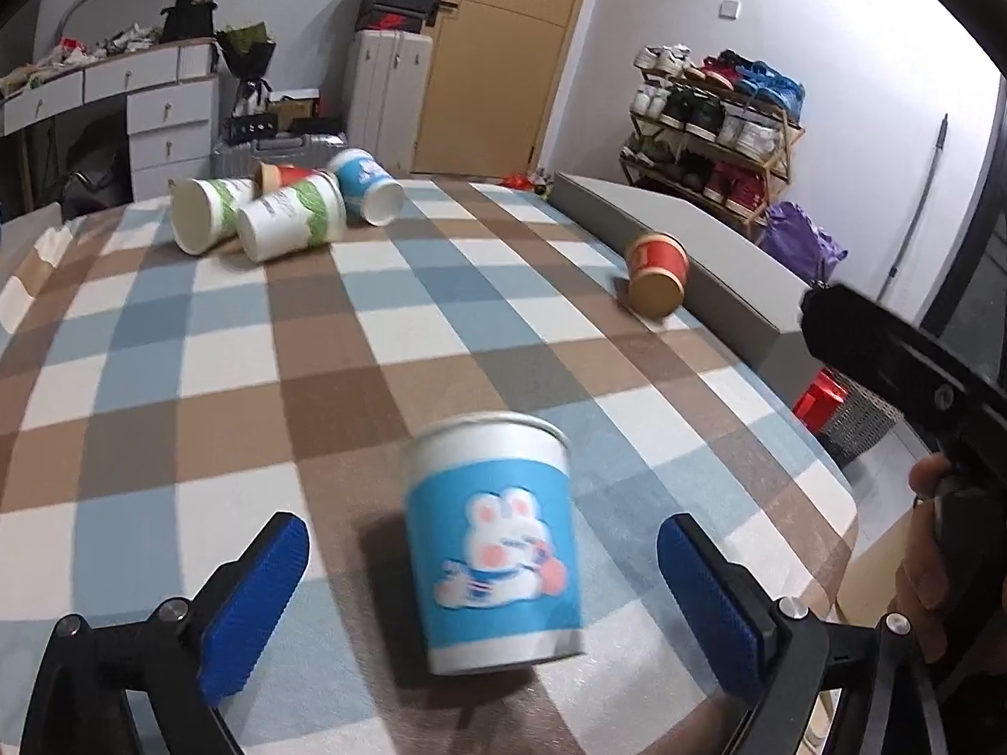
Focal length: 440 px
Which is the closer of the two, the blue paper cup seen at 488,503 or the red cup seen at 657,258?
blue paper cup
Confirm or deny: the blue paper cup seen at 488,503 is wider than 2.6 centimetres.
Yes
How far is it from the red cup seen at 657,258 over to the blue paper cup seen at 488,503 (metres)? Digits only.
0.347
